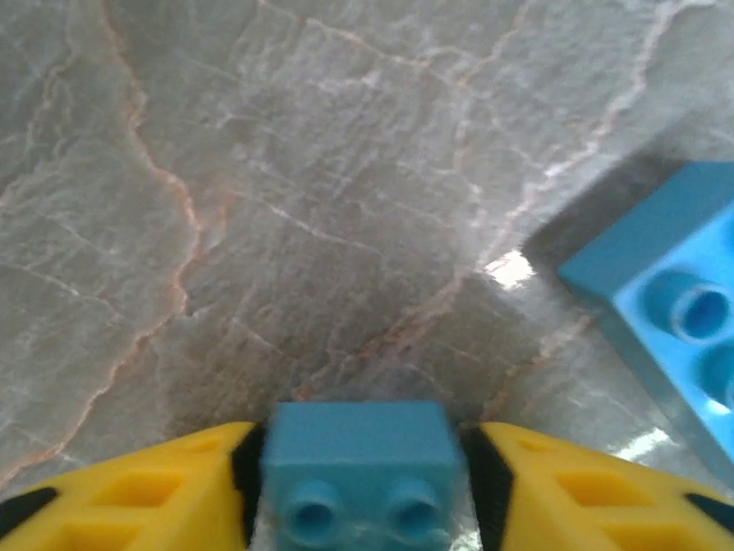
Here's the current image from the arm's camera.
Report the depth value at the point at 474,232. [centimeters]
Answer:
About 8.3 cm
How far from the camera would you say the point at 575,295 is, in centimeters?
Answer:
About 8.5 cm
Is the point at 122,504 at less than 3 cm from the camera?
Answer:
Nope
I'd like the distance from the camera to the point at 161,158. [centimeters]
Answer:
About 7.8 cm
